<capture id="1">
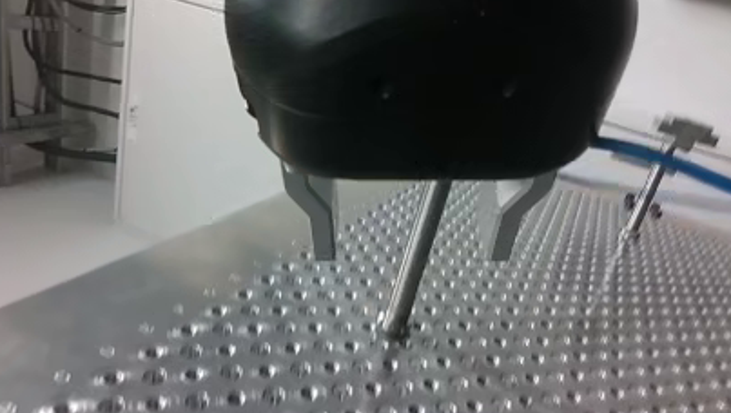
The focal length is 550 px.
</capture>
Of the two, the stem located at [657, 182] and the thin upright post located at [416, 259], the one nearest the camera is the thin upright post.
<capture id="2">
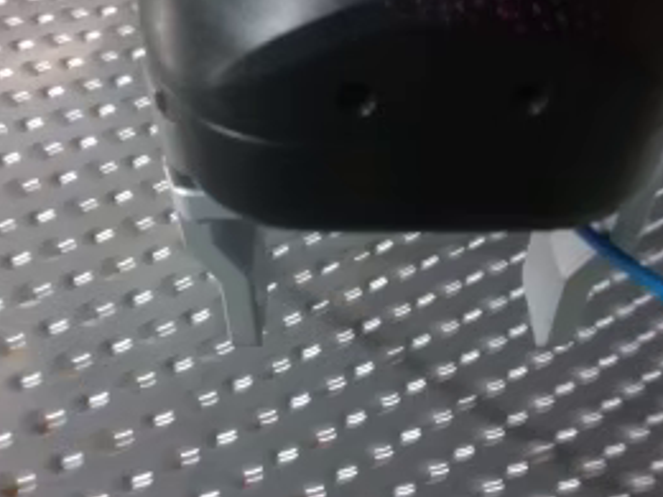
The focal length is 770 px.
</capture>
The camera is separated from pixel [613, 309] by thirty-three centimetres.
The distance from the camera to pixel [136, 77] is thirty-three centimetres.
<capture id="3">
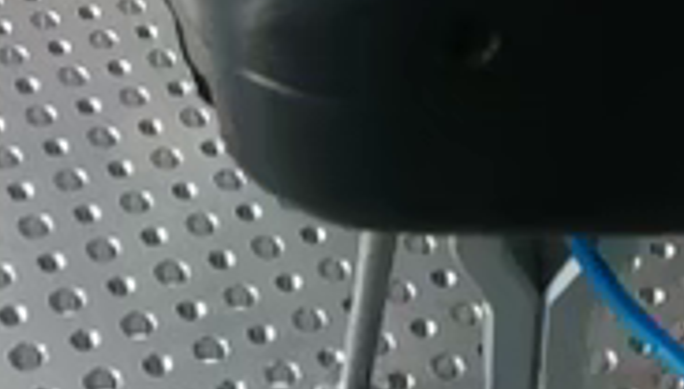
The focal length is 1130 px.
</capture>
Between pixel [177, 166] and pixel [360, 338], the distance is ten centimetres.
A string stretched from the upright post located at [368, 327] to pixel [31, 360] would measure nine centimetres.
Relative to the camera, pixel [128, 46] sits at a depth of thirty-eight centimetres.
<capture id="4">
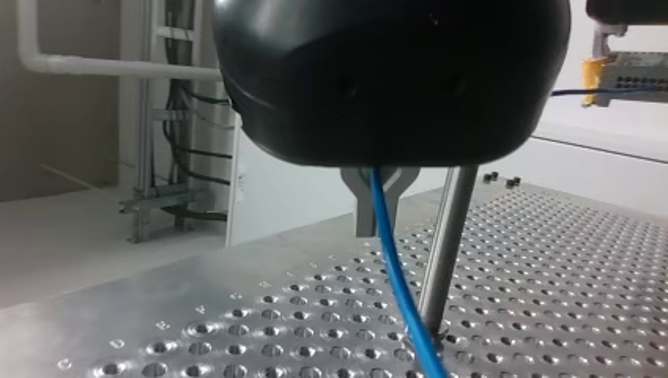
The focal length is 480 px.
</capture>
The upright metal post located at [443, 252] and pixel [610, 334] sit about twelve centimetres from each other.
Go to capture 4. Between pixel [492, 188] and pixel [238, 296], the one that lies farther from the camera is pixel [492, 188].
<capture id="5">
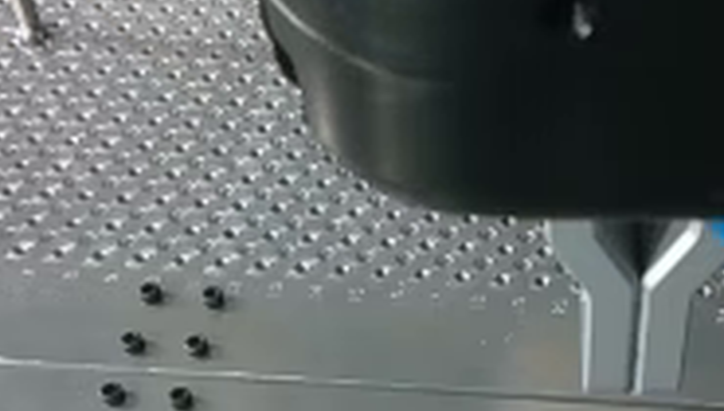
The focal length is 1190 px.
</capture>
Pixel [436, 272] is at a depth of fifty-nine centimetres.
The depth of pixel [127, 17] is seventy-six centimetres.
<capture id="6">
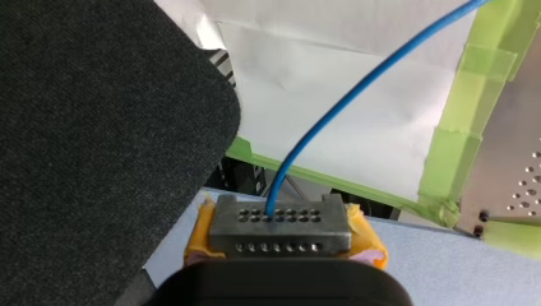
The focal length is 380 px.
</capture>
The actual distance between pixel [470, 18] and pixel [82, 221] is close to thirty-nine centimetres.
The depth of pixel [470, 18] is thirty centimetres.
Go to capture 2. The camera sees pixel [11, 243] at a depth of twenty-six centimetres.
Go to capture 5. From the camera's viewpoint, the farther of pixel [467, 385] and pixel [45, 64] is pixel [45, 64].
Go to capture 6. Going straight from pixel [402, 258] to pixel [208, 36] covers thirty-nine centimetres.
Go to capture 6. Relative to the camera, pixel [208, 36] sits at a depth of forty-eight centimetres.
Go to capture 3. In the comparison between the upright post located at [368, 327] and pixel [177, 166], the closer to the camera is the upright post located at [368, 327].
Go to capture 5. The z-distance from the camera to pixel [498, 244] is sixty centimetres.
